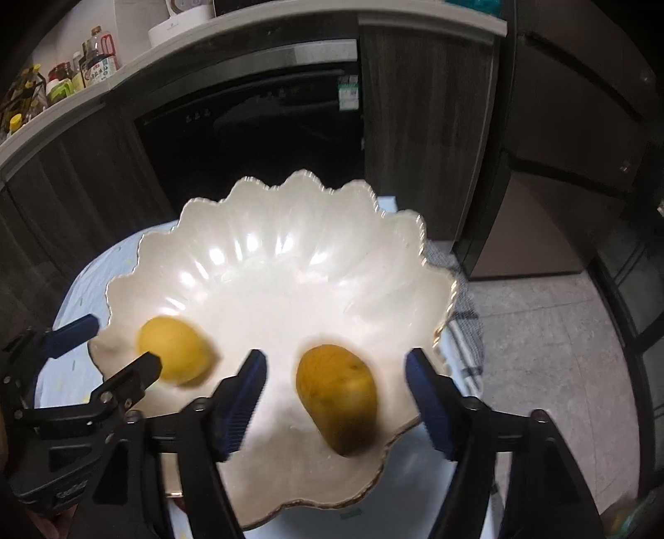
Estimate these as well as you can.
How far off is the spot at 374,419 from whoever took this picture (meters)? Roughly is fine. Reply in plain English.

The picture puts the spot at 374,419 at a depth of 0.12 metres.

distance camera the spot at 236,261
Give it in meters. Roughly is fine. Reply in plain English.

Measured from the camera, the spot at 236,261 is 0.25 metres away.

Which is nearest the camera out of the spot at 472,382 and the spot at 345,235? Reply in plain English.

The spot at 472,382 and the spot at 345,235 differ in depth, and the closer of them is the spot at 472,382.

the depth at the spot at 295,130 (meters)? Roughly is fine. Reply in plain English.

Seen from the camera, the spot at 295,130 lies at a depth of 0.52 metres.

